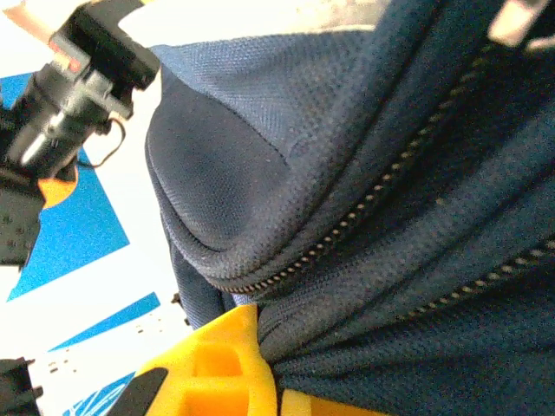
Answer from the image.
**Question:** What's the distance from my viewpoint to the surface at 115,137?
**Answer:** Depth: 0.770 meters.

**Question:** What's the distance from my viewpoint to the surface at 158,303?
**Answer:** Depth: 0.810 meters.

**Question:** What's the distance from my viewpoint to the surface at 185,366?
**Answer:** Depth: 0.063 meters.

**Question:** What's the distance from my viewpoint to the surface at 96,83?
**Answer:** Depth: 0.237 meters.

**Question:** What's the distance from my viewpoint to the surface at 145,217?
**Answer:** Depth: 0.799 meters.

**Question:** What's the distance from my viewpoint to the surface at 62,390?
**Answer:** Depth: 0.407 meters.

